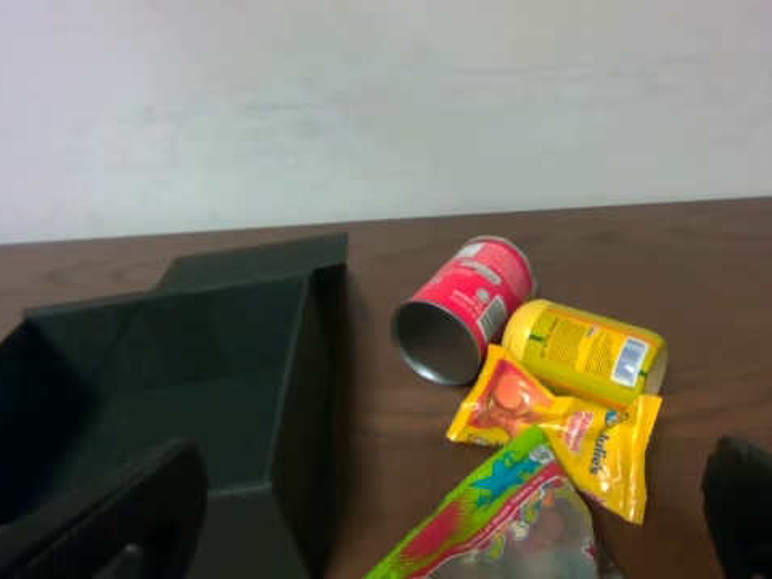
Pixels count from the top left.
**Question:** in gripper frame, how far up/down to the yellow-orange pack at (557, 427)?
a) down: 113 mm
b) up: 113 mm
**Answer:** a

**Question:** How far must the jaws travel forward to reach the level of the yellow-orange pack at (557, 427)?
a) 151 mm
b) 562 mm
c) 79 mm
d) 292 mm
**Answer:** a

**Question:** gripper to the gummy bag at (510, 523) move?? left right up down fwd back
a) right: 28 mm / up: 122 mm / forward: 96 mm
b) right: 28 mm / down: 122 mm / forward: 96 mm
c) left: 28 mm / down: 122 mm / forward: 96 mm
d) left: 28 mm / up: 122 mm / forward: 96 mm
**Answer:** b

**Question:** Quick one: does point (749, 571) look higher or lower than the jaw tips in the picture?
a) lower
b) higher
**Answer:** a

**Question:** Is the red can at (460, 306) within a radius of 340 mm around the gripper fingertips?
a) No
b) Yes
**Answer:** b

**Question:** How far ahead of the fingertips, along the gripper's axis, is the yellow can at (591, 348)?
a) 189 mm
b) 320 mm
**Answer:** a

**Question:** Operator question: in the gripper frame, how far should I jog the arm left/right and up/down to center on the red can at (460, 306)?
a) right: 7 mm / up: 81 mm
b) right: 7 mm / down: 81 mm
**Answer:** b

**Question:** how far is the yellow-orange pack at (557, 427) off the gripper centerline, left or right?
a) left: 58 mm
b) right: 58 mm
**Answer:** b

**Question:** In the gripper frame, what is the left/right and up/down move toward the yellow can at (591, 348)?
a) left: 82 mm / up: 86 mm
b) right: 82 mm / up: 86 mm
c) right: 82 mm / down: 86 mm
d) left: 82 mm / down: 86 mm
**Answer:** c

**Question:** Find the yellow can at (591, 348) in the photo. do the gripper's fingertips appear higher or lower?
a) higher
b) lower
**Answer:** b

